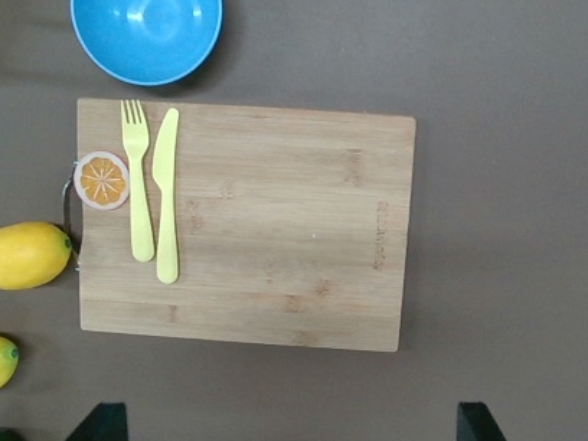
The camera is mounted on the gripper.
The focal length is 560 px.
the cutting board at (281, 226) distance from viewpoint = 55.3 cm
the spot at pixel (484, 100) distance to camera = 52.7 cm
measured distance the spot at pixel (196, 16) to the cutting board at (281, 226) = 21.5 cm
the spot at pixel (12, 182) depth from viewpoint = 58.4 cm
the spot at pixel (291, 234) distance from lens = 55.4 cm
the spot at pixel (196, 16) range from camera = 52.4 cm
